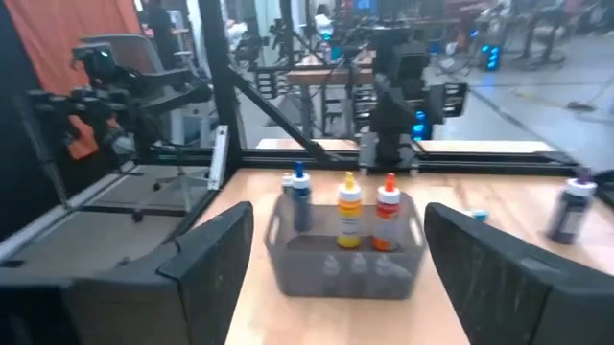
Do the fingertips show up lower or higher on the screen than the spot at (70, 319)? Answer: higher
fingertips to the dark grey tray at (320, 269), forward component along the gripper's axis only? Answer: 0.212 metres
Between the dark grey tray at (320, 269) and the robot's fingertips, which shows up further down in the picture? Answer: the dark grey tray at (320, 269)
